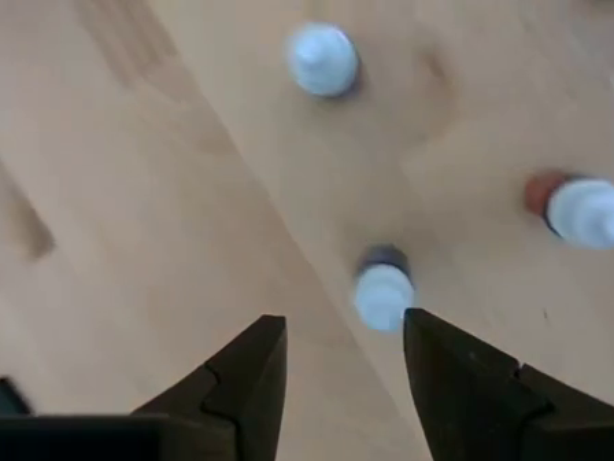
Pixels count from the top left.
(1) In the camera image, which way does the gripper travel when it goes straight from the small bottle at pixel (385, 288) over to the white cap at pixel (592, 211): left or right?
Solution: right
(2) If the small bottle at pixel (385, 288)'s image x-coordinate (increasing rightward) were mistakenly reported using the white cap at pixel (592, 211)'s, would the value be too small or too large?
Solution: too large
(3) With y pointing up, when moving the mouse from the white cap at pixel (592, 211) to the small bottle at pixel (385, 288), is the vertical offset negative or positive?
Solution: negative
